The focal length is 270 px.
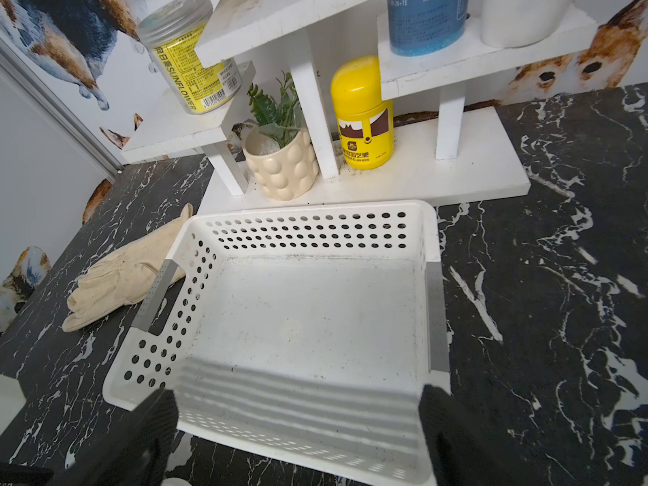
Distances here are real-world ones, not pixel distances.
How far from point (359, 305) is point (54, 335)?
499 mm

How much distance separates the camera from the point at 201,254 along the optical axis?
358mm

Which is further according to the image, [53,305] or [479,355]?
[53,305]

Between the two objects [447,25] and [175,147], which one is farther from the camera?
[175,147]

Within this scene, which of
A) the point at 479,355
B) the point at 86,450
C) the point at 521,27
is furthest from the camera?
the point at 86,450

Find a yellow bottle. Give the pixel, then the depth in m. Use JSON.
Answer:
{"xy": [361, 114], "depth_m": 0.338}

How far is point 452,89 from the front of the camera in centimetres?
31.0

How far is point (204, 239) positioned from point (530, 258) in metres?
0.381

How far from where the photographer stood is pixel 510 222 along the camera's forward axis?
1.074ft

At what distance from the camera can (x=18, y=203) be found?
52.7 centimetres

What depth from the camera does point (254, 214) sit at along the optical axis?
323 millimetres

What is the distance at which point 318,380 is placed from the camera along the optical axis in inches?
10.89

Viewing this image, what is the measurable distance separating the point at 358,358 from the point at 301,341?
2.55 inches

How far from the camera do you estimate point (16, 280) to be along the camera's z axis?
515mm

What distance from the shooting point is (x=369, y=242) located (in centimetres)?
32.2

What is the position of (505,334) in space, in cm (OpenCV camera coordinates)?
(16.5, 7.9, 26.7)

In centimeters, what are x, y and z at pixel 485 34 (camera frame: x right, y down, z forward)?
(12.8, -15.5, 23.3)

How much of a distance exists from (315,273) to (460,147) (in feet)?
0.823
